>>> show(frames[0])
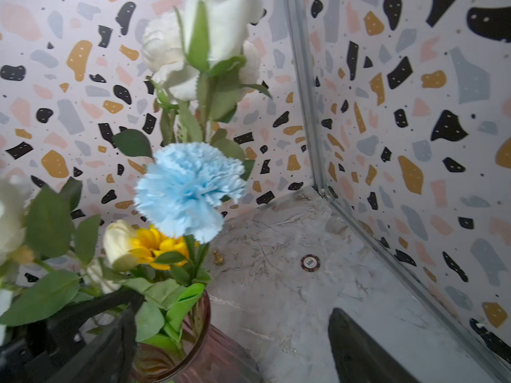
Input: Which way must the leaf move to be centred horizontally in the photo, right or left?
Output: right
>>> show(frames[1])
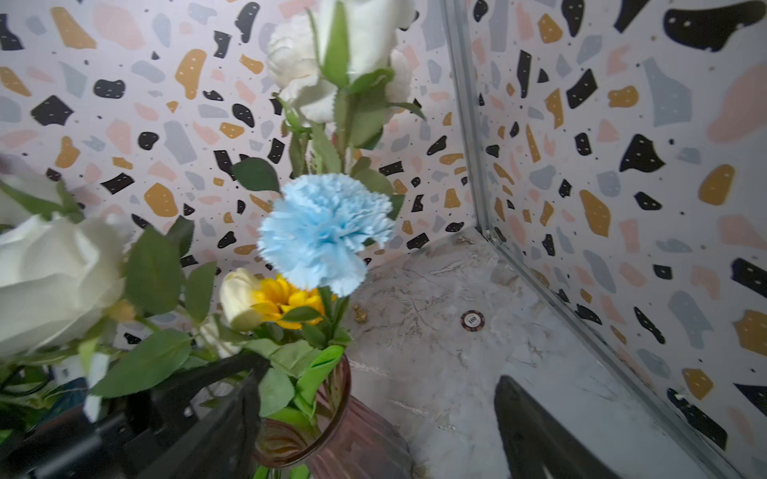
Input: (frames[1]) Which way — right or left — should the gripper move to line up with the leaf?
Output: left
